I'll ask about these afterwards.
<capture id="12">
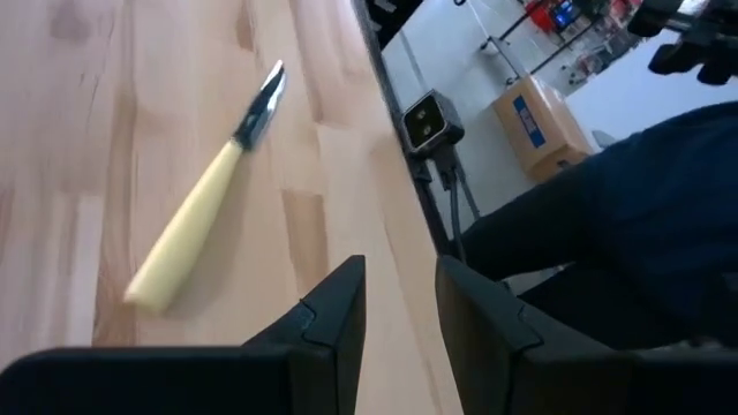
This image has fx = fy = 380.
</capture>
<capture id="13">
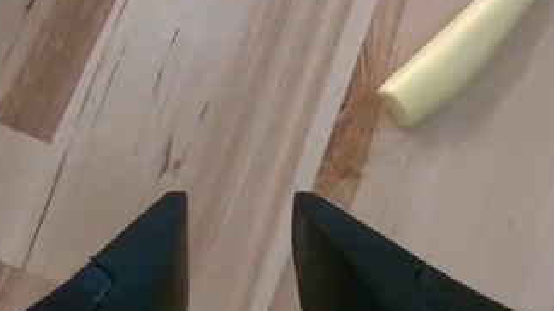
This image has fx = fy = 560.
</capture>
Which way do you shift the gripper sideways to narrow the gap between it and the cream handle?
Right
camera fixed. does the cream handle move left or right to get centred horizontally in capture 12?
Right
